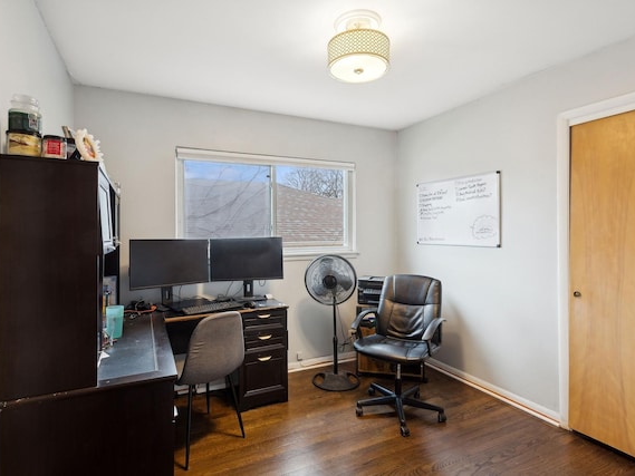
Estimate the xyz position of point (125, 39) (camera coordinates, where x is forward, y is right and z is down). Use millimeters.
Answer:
(2077, -1125, -1163)

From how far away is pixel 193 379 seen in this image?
2.12m

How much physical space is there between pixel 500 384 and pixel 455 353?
1.54ft

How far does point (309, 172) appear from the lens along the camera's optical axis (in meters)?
3.67

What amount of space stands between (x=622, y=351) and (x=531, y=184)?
3.97ft

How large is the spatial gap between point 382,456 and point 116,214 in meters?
2.26

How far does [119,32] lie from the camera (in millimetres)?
2009

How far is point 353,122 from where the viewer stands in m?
3.73

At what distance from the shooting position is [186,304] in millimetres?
2792

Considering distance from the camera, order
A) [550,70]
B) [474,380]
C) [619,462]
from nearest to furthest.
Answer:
[619,462] < [550,70] < [474,380]

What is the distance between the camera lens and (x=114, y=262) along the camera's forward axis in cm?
261

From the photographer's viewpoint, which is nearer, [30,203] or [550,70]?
[30,203]

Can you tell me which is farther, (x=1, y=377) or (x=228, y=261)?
(x=228, y=261)

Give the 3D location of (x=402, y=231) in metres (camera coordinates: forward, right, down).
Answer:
(4.04, 0.94, -0.07)

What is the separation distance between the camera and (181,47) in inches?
85.5

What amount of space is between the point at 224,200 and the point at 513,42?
242 centimetres

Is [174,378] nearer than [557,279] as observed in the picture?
Yes

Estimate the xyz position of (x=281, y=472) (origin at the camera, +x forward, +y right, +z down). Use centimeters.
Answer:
(202, -20, 132)

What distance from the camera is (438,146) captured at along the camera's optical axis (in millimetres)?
3557

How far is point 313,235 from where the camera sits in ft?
12.1

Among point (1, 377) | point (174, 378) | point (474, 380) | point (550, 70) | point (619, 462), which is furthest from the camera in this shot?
point (474, 380)

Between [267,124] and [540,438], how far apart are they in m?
3.20

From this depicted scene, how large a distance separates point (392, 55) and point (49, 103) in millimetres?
2041
